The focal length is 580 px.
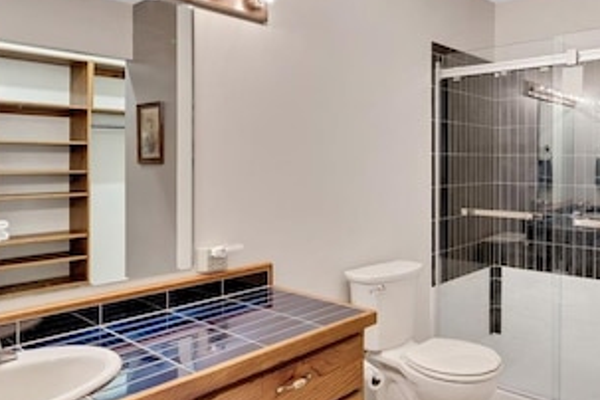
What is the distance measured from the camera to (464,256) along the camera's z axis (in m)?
3.41

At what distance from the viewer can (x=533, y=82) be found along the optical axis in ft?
9.92

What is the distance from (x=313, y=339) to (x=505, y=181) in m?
1.99

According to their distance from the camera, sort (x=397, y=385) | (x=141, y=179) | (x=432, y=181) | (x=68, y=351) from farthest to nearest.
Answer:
(x=432, y=181) → (x=397, y=385) → (x=141, y=179) → (x=68, y=351)

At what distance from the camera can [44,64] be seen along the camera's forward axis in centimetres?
189

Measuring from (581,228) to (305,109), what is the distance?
1.65 m

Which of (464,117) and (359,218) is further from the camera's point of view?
(464,117)

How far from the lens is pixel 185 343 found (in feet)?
5.84

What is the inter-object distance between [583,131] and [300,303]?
185 centimetres

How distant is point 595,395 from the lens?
2.79 m

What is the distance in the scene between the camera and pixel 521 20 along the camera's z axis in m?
3.54

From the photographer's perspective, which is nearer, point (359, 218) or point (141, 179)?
point (141, 179)

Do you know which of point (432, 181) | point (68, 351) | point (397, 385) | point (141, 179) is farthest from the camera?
point (432, 181)

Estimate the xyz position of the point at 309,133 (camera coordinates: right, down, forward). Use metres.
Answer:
(0.05, -0.29, 2.52)

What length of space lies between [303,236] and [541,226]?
145cm

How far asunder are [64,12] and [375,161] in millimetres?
1480

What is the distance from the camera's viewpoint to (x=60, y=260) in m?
1.94

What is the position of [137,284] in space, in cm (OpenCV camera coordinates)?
(-50, 26, 208)

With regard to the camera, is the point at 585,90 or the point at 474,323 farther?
the point at 474,323

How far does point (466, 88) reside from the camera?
327 centimetres

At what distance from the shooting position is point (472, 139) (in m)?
3.36

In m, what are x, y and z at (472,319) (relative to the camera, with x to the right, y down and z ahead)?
(1.02, 0.70, 3.39)

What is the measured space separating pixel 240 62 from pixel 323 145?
0.54 m
